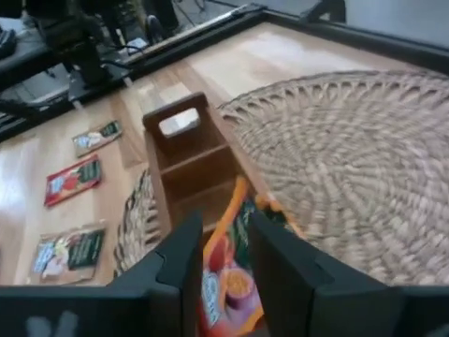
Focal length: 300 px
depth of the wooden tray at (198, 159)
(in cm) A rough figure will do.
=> Roughly 26 centimetres
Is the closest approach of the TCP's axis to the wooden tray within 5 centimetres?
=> Yep
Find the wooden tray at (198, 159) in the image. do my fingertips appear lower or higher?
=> Lower
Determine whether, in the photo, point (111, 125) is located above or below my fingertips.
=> Above
